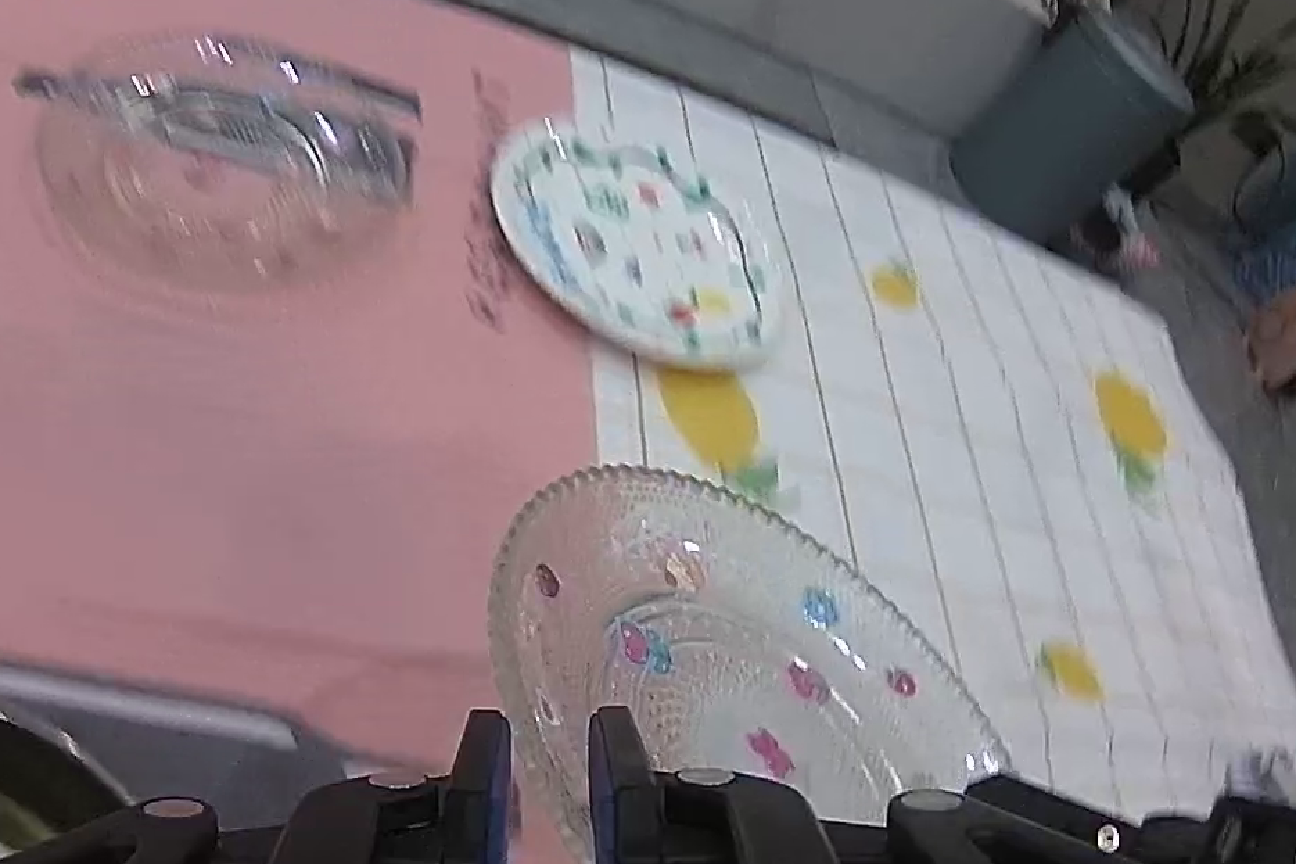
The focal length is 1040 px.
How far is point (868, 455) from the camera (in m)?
0.457
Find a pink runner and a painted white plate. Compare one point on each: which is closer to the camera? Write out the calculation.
Pink runner: pixel (114, 451), depth: about 30.0 cm
Painted white plate: pixel (635, 244), depth: about 45.2 cm
Comparison: 30.0 < 45.2
Answer: pink runner
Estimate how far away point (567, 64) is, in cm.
51.9
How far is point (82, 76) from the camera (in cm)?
37.1
